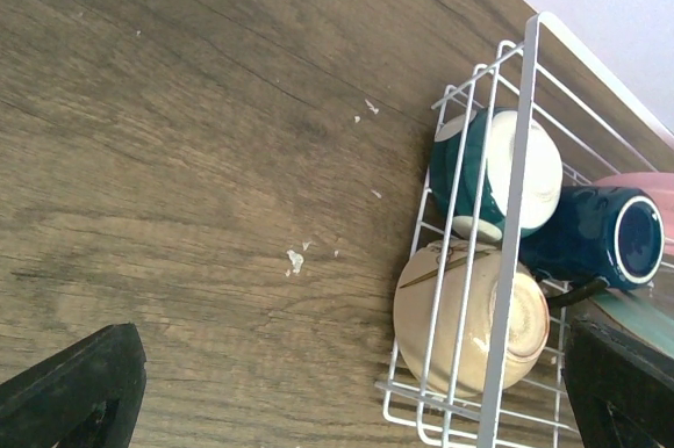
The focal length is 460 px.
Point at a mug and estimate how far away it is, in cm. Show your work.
Location: (600, 243)
Edges: (578, 187), (602, 289)
Span in the image = sqrt((602 - 578)^2 + (289 - 187)^2) = 105 px
Actual span: about 8.6 cm
Depth = focal length * actual span / span in the image = 460 * 8.6 / 105 = 37.7 cm
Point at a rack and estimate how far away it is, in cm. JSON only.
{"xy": [530, 423], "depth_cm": 40.2}
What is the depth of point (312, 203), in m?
0.317
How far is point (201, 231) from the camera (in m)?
0.270
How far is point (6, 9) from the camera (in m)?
0.233
